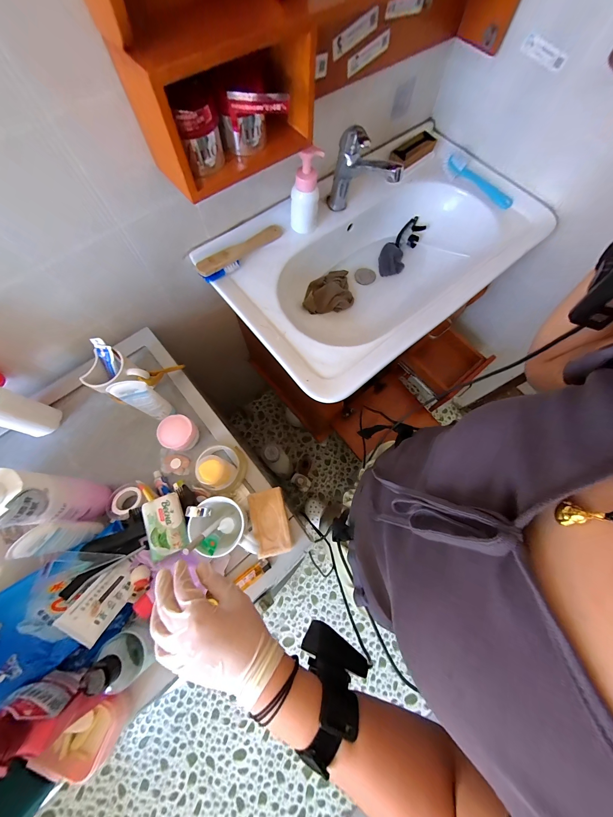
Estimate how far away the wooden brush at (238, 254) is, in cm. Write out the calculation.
Opposite edges: (199, 274), (283, 232)
Physical size across the line of sight ≈ 21.8 cm
Apparent size = √((283 − 199)² + (274 − 232)²) = 94 px
Focal length ≈ 280 px
Distance from the camera = focal length × physical size / apparent size = 280 × 21.8 / 94 = 64.9 cm
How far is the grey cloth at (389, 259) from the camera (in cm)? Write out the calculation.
Opposite edges: (390, 242), (390, 276)
Physical size across the line of sight ≈ 10.0 cm
Apparent size = 276 − 242 = 34 px
Distance from the camera = focal length × physical size / apparent size = 280 × 10.0 / 34 = 82.4 cm
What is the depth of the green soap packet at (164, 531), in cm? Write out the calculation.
Opposite edges: (158, 497), (170, 555)
Physical size across the line of sight ≈ 9.3 cm
Apparent size = √((170 − 158)² + (555 − 497)²) = 59 px
Distance from the camera = focal length × physical size / apparent size = 280 × 9.3 / 59 = 44.1 cm
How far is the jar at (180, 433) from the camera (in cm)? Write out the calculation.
Opposite edges: (156, 432), (199, 432)
Physical size across the line of sight ≈ 8.2 cm
Apparent size = 199 − 156 = 43 px
Distance from the camera = focal length × physical size / apparent size = 280 × 8.2 / 43 = 53.4 cm
